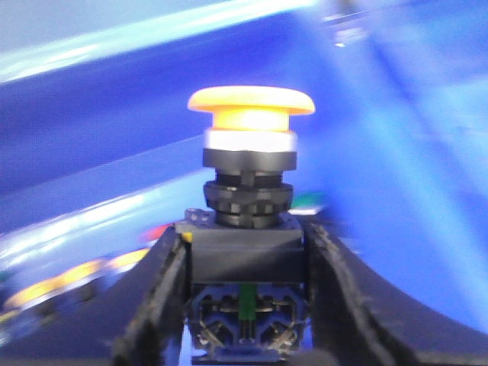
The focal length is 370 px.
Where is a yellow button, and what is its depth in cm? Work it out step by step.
Position in the image: (242, 107)
Edges: (188, 106), (314, 109)
Apparent size = √((314 − 188)² + (109 − 106)²) = 126 px
Real size ≈ 3.5 cm
Depth = focal length × real size / apparent size = 370 × 3.5 / 126 = 10.3 cm
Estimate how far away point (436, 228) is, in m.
0.247
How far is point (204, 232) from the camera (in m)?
0.098
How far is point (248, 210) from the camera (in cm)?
9.9
